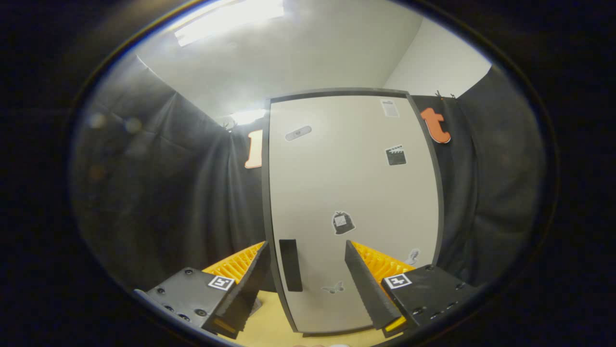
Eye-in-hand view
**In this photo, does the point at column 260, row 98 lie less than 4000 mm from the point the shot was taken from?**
Yes.

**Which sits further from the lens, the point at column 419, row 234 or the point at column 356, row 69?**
point at column 356, row 69

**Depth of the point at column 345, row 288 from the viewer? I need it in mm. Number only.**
219

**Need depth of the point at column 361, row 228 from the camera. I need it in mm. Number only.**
239

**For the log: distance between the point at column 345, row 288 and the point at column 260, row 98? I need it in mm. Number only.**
2203

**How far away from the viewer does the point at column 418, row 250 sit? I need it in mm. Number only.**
219

